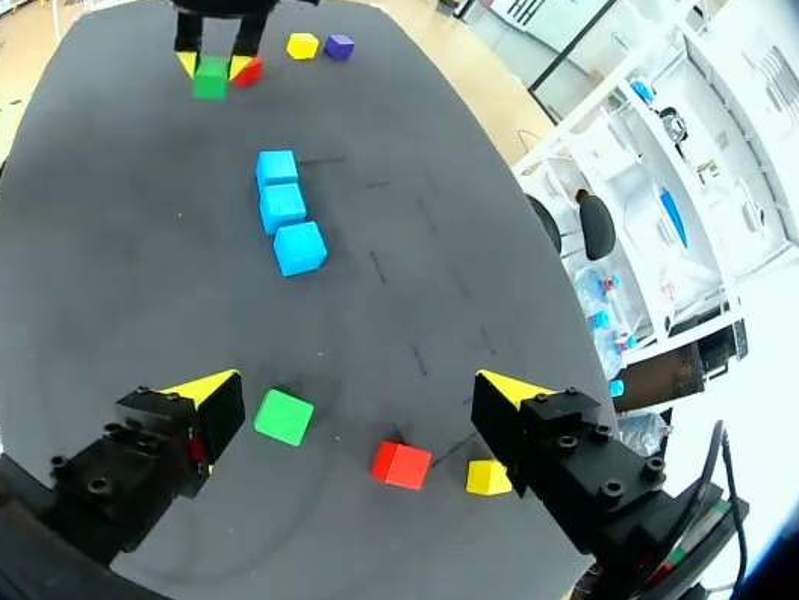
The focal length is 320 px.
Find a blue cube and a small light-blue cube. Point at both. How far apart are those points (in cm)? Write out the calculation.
Blue cube: at (277, 164), depth ≈ 25.4 cm
Small light-blue cube: at (301, 250), depth ≈ 23.2 cm
Difference across the image ≈ 8.0 cm
Depth difference = 25.4 - 23.2 = 2.2 cm
Distance = √(difference across the image² + depth difference²) = √(8.0² + 2.2²) = 8.3 cm
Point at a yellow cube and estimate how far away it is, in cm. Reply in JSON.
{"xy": [486, 475], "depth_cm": 21.6}
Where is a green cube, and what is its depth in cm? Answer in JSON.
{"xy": [285, 417], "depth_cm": 17.9}
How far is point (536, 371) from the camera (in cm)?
31.3
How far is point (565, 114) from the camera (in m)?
2.56
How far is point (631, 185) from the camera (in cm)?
119.8
